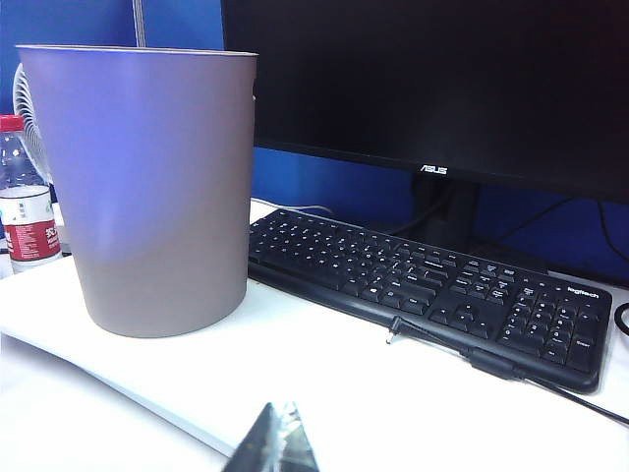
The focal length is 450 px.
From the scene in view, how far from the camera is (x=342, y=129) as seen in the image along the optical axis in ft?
1.79

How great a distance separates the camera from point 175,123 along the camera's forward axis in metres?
0.35

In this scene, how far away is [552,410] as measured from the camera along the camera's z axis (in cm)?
35.8

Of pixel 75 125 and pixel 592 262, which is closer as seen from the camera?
pixel 75 125

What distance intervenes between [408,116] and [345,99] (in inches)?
3.18

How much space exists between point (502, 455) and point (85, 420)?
31.3 cm

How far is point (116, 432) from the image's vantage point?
339mm

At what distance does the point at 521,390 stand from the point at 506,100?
0.886ft

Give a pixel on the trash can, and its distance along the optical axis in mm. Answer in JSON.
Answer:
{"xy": [157, 187], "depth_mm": 365}

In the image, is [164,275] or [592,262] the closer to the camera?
[164,275]

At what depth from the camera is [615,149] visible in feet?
1.33

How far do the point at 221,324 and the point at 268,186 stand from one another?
41.0cm

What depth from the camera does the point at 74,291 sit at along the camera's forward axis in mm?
503

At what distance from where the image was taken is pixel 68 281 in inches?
20.54

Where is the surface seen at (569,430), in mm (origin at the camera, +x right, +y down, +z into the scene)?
(188, 148, 339)

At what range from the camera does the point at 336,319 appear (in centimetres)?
46.6

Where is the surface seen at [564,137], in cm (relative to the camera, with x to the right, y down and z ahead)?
(23.1, -9.2, 42.5)

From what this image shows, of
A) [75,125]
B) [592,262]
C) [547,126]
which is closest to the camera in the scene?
[75,125]
